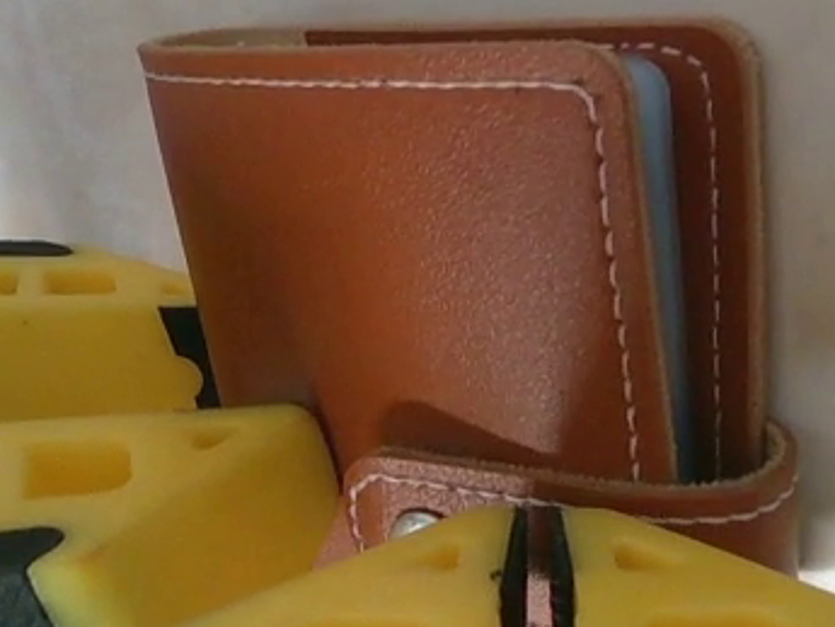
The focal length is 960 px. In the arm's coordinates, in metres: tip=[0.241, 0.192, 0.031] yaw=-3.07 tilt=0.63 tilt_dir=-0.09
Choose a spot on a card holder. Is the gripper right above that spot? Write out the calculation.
Card holder: at (419, 233)
Going straight down, the gripper lands at: (652, 445)
Error right in the image ≈ -0.016 m
Error up in the image ≈ 0.029 m
Image right, in the arm's axes = (cos(yaw), sin(yaw)) = (cos(-3.07), sin(-3.07)) = (-0.997, -0.072)
Image up, in the arm's axes = (-sin(yaw), cos(yaw)) = (0.072, -0.997)
Move = error right * image right + error up * image up = -0.016 * (-0.997, -0.072) + 0.029 * (0.072, -0.997) = (0.018, -0.028) m
New position = tip + move = (0.241, 0.192) + (0.018, -0.028) = (0.259, 0.164) m
Distance to move = sqrt(0.018^2 + (-0.028)^2) = 0.033 m
Lined up (within 0.02 m)? 0.033 >= 0.02, so no
